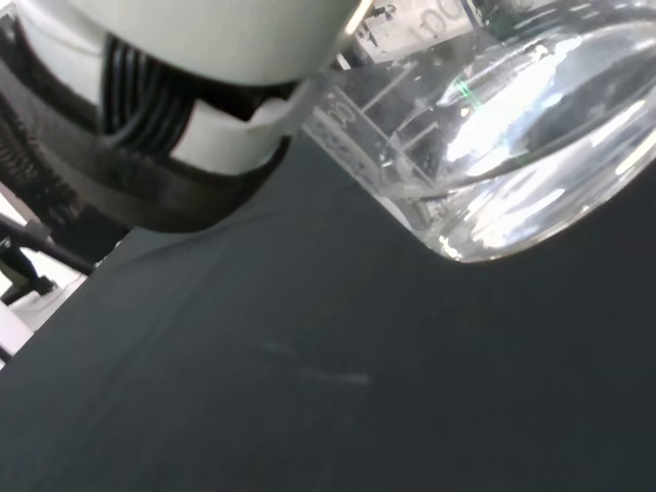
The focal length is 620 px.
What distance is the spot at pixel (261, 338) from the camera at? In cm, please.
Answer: Its depth is about 46 cm.
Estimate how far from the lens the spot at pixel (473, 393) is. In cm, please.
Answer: Roughly 31 cm.
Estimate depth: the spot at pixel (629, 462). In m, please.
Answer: It's about 0.24 m away.
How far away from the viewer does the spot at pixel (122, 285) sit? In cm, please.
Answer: Maybe 71 cm.
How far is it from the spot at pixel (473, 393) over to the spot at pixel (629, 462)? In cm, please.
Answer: ~8 cm
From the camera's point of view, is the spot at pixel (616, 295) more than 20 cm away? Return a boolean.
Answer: true
